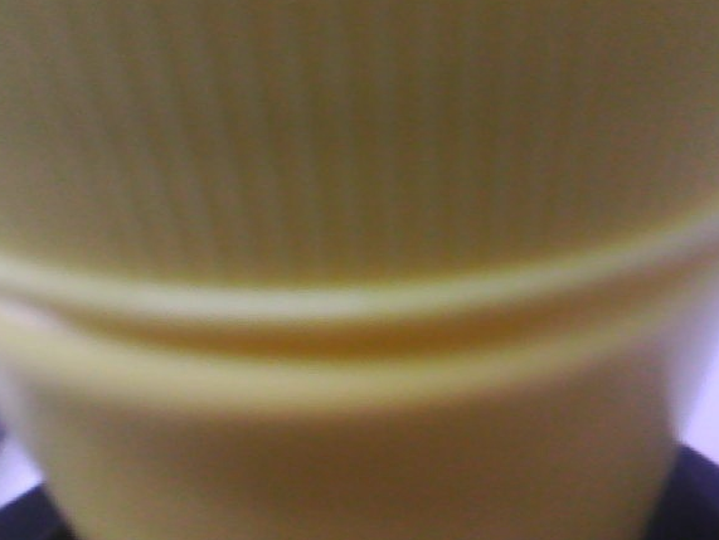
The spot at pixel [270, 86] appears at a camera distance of 17 centimeters.
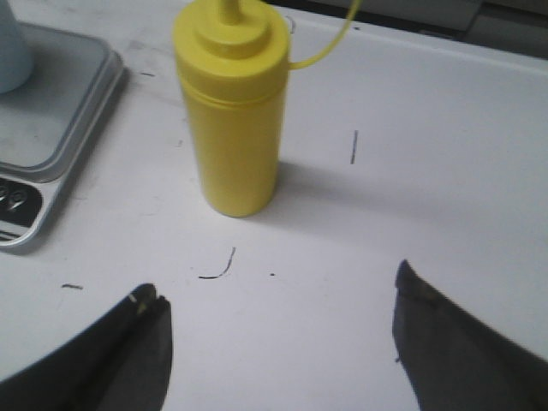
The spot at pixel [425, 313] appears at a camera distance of 9 centimeters.
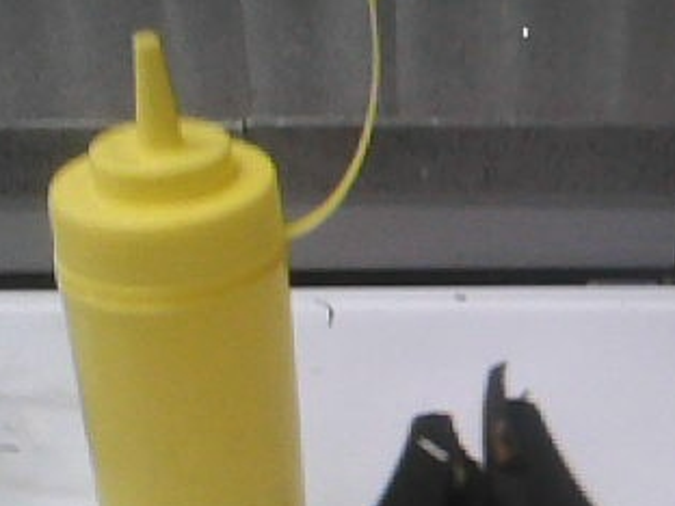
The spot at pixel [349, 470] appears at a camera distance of 45 centimeters.
